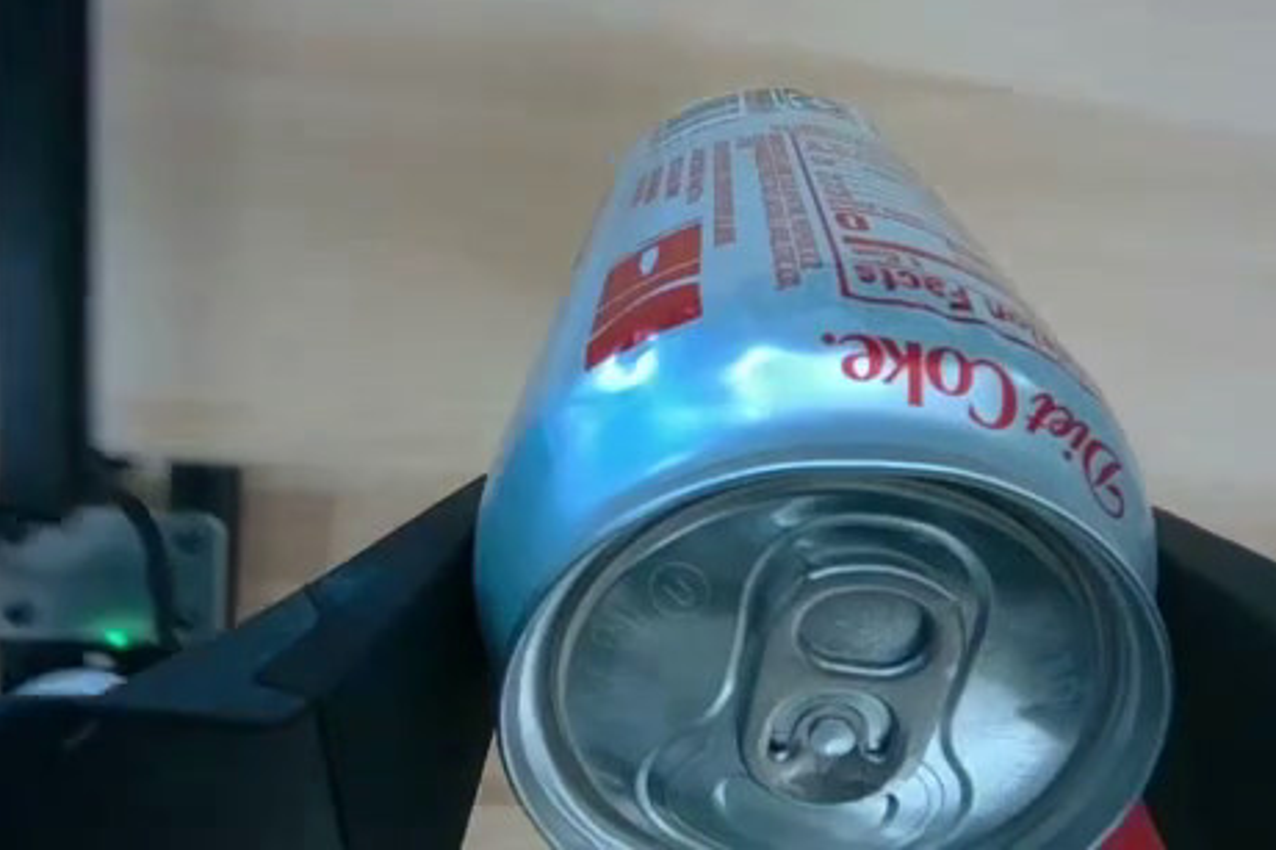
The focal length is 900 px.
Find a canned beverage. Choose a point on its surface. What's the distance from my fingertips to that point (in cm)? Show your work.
Where the fingertips would meet: at (794, 517), depth ~ 11.0 cm
Canned beverage: at (823, 627), depth ~ 7.4 cm
Forward = object depth - fingertip depth = 7.4 - 11.0 = -3.6 cm
Right of the fingertips ~ -0.1 cm
Down from the fingertips ~ 0.3 cm
Total distance = sqrt(forward**2 + right**2 + down**2) = sqrt((-3.6)**2 + (-0.1)**2 + 0.3**2) = 3.6 cm
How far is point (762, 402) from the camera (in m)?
0.07
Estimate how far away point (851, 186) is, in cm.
9.9
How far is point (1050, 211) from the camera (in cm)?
22.3
